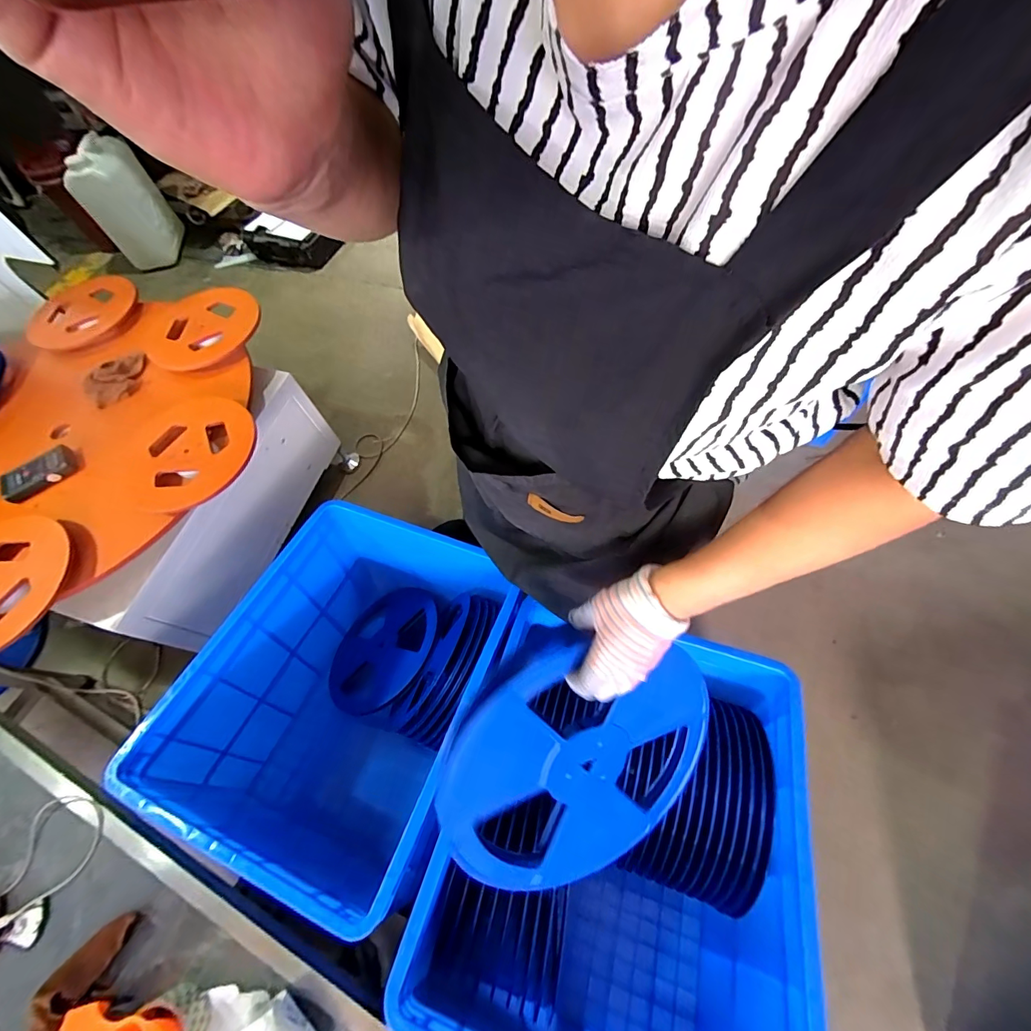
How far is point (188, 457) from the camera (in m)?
0.883
